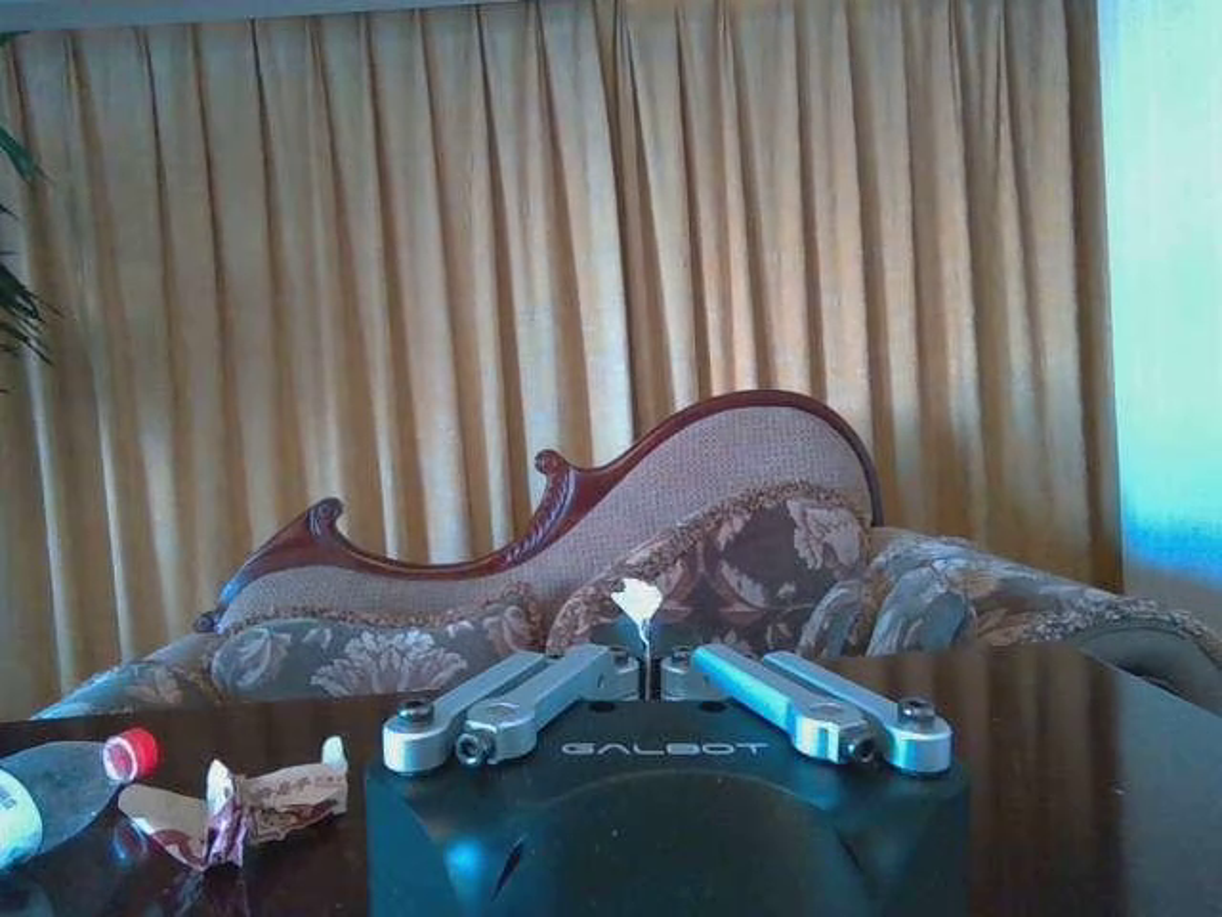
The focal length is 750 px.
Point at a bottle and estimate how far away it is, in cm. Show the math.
Location: (58, 782)
Edge pixels: (57, 741), (85, 827)
Size in pixels = √((85 − 57)² + (827 − 741)²) = 90 px
Real size ≈ 5.5 cm
Depth = focal length × real size ÷ size in pixels = 750 × 5.5 ÷ 90 = 45.8 cm
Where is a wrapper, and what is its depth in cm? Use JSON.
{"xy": [258, 797], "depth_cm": 45.2}
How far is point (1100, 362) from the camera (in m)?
2.373
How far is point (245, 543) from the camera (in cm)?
237.7
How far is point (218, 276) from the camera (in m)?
2.326
